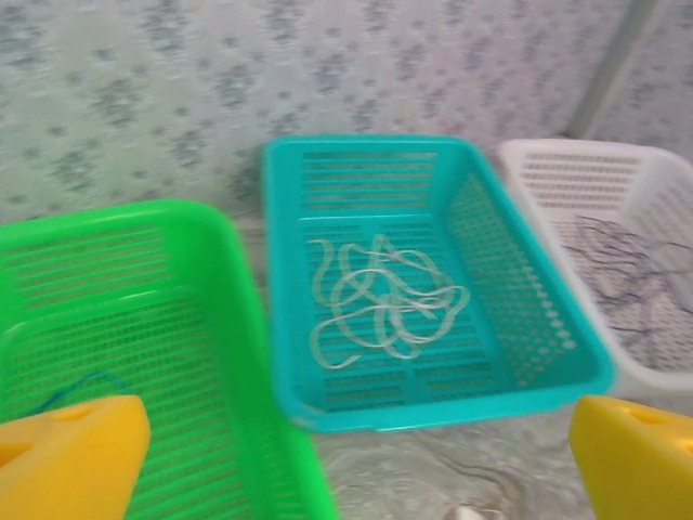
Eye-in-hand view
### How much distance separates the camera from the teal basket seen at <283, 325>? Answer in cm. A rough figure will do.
Roughly 32 cm.

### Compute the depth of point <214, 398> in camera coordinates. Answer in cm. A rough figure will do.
Point <214, 398> sits about 38 cm away.

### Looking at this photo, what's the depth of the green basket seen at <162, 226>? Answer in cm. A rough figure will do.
Roughly 42 cm.

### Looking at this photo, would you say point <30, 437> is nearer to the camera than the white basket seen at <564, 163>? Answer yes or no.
yes

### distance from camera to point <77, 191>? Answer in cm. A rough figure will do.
45 cm or so.

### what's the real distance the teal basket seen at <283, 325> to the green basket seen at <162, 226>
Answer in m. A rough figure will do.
It comes to 0.18 m.

